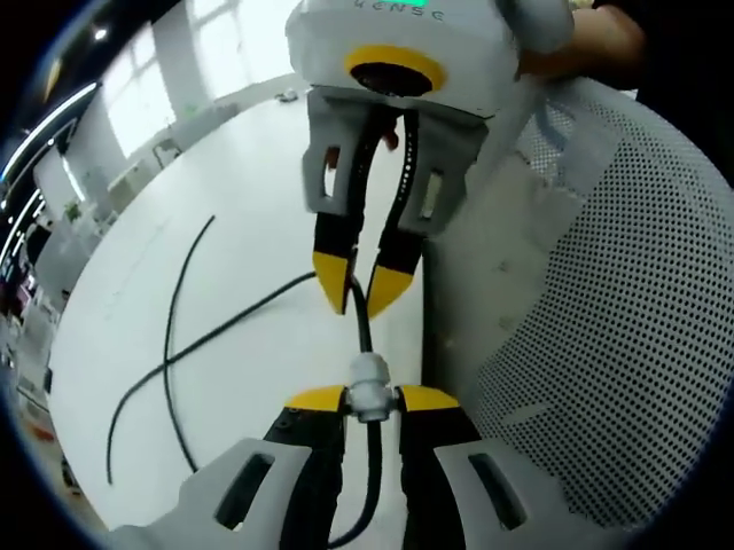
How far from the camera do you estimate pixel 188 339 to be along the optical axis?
228 mm

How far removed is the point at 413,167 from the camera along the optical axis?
10.0 centimetres

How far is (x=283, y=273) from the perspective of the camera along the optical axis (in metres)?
0.28

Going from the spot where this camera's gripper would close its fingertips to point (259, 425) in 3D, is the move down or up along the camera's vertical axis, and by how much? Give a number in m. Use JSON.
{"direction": "down", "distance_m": 0.075}

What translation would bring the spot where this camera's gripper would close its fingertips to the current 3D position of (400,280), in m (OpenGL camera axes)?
(0.013, 0.057, -0.012)

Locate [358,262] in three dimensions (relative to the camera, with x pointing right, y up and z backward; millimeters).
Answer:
(-13, 15, -273)

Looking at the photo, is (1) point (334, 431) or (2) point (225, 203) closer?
(1) point (334, 431)

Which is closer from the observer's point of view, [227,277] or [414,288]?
[414,288]

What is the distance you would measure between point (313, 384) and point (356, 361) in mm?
105

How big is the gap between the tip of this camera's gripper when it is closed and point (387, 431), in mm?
80

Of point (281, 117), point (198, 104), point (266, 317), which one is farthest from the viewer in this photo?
point (198, 104)

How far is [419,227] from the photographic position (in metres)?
0.11

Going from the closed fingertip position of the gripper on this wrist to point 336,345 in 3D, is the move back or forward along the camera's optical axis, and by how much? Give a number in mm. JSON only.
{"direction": "forward", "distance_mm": 100}

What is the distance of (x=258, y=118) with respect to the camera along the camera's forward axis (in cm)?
91.5

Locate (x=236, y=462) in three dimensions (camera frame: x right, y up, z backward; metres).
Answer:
(-0.035, -0.049, -0.043)

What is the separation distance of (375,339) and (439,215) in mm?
140

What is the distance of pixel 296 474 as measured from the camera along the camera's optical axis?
44 millimetres

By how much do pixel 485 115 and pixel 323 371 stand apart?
8.40 inches

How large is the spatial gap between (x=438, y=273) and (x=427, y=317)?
2.19 inches

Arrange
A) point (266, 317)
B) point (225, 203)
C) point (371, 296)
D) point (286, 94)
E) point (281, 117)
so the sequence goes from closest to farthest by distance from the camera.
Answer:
point (371, 296)
point (266, 317)
point (225, 203)
point (281, 117)
point (286, 94)

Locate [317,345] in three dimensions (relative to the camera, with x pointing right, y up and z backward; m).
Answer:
(-0.049, -0.064, -0.217)

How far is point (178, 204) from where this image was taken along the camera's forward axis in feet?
1.50

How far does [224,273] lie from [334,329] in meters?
0.18

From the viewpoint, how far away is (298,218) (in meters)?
0.34

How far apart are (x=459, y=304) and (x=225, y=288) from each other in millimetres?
279

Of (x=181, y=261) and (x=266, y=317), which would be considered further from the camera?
(x=181, y=261)

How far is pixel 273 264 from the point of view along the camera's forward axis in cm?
28.6
